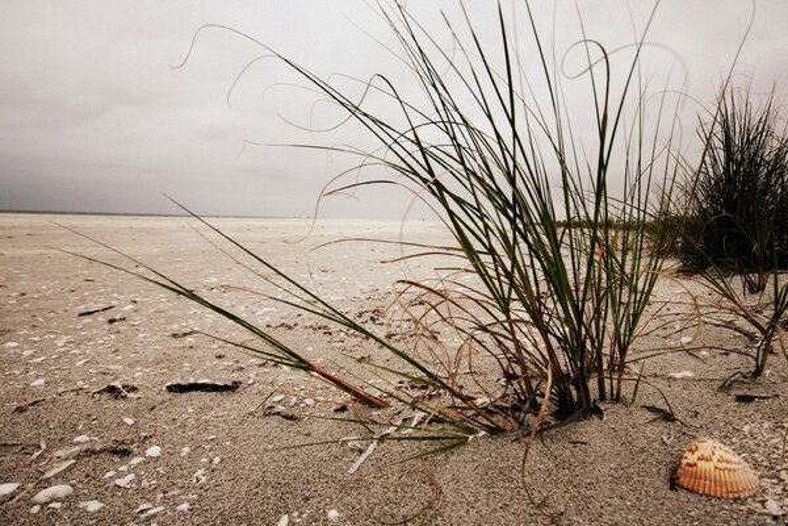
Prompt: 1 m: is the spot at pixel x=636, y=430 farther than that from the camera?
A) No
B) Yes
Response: A

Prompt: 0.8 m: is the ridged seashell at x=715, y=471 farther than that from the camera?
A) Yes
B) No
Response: B

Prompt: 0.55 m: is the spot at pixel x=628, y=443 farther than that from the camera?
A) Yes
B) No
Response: B

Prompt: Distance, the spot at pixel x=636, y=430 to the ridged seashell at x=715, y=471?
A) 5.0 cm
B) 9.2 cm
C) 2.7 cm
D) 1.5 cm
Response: B

